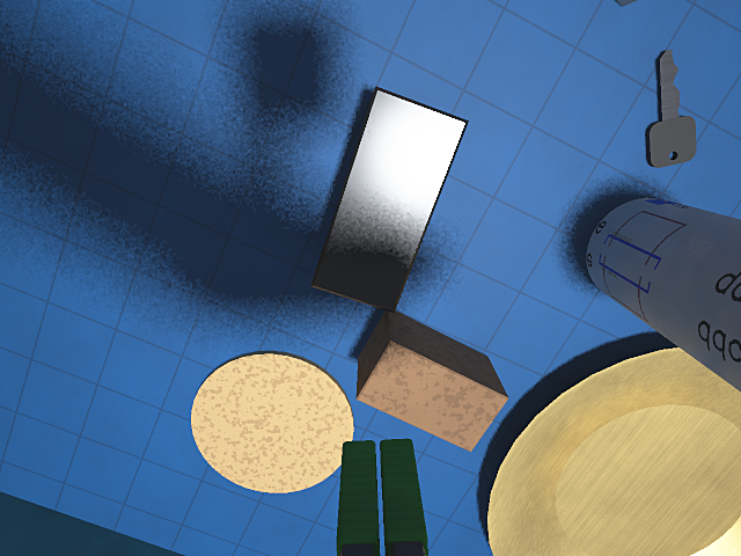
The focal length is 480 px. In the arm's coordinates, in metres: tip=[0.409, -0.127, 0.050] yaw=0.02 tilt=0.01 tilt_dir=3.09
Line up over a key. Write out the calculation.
Key: pixel (669, 122)
Where the gripper would land: (373, 281)
Gap right in the image: about 0.140 m
Gap up in the image: about 0.073 m
Image right, in the arm's axes = (cos(yaw), sin(yaw)) = (cos(0.02), sin(0.02)) = (1.000, 0.020)
Image up, in the arm's axes = (-sin(yaw), cos(yaw)) = (-0.020, 1.000)
Move = gap right * image right + gap up * image up = 0.140 * (1.000, 0.020) + 0.073 * (-0.020, 1.000) = (0.139, 0.076) m
New position = tip + move = (0.409, -0.127) + (0.139, 0.076) = (0.548, -0.051) m
Distance to move = sqrt(0.139^2 + 0.076^2) = 0.158 m
Lined up already (within 0.02 m)? 0.158 >= 0.02, so no
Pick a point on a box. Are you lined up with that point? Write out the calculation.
Box: pixel (428, 380)
Where the gripper would land: (373, 281)
Gap right in the image: about 0.023 m
Gap up in the image: about -0.034 m
Image right, in the arm's axes = (cos(yaw), sin(yaw)) = (cos(0.02), sin(0.02)) = (1.000, 0.020)
Image up, in the arm's axes = (-sin(yaw), cos(yaw)) = (-0.020, 1.000)
Move = gap right * image right + gap up * image up = 0.023 * (1.000, 0.020) + (-0.034) * (-0.020, 1.000) = (0.024, -0.034) m
New position = tip + move = (0.409, -0.127) + (0.024, -0.034) = (0.433, -0.161) m
Distance to move = sqrt(0.024^2 + (-0.034)^2) = 0.042 m
Lined up (within 0.02 m)? 0.042 >= 0.02, so no
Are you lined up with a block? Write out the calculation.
Block: pixel (388, 199)
Where the gripper would land: (373, 281)
Gap right in the image: about 0.008 m
Gap up in the image: about 0.048 m
Image right, in the arm's axes = (cos(yaw), sin(yaw)) = (cos(0.02), sin(0.02)) = (1.000, 0.020)
Image up, in the arm's axes = (-sin(yaw), cos(yaw)) = (-0.020, 1.000)
Move = gap right * image right + gap up * image up = 0.008 * (1.000, 0.020) + 0.048 * (-0.020, 1.000) = (0.007, 0.048) m
New position = tip + move = (0.409, -0.127) + (0.007, 0.048) = (0.416, -0.079) m
Distance to move = sqrt(0.007^2 + 0.048^2) = 0.049 m
Lined up (within 0.02 m)? 0.049 >= 0.02, so no
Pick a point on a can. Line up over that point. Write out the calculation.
Can: pixel (675, 276)
Where the gripper would land: (373, 281)
Gap right in the image: about 0.108 m
Gap up in the image: about 0.022 m
Image right, in the arm's axes = (cos(yaw), sin(yaw)) = (cos(0.02), sin(0.02)) = (1.000, 0.020)
Image up, in the arm's axes = (-sin(yaw), cos(yaw)) = (-0.020, 1.000)
Move = gap right * image right + gap up * image up = 0.108 * (1.000, 0.020) + 0.022 * (-0.020, 1.000) = (0.108, 0.024) m
New position = tip + move = (0.409, -0.127) + (0.108, 0.024) = (0.517, -0.103) m
Distance to move = sqrt(0.108^2 + 0.024^2) = 0.111 m
Lined up already (within 0.02 m)? 0.111 >= 0.02, so no
